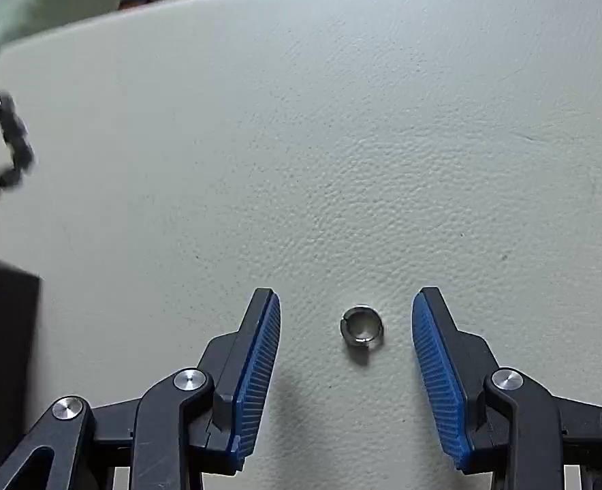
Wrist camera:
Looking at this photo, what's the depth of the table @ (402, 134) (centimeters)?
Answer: From the lens, the table @ (402, 134) is about 14.1 cm away.
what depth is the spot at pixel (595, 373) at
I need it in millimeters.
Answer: The spot at pixel (595, 373) is at a depth of 106 mm.
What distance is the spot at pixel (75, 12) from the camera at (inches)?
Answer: The spot at pixel (75, 12) appears at a camera distance of 12.4 in.
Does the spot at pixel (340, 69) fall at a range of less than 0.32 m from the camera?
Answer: yes
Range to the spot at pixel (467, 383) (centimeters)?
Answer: The depth of the spot at pixel (467, 383) is 7.7 cm.
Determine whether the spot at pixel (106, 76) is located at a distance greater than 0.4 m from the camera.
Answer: no
